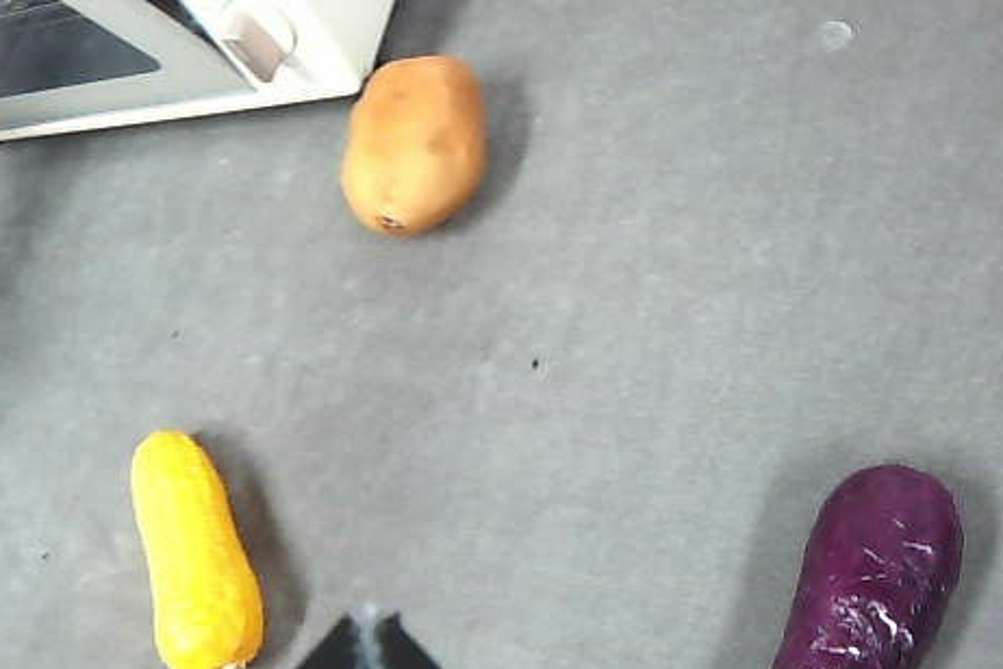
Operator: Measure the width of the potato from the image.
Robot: 6.4 cm
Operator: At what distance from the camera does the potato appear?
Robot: 43.0 cm
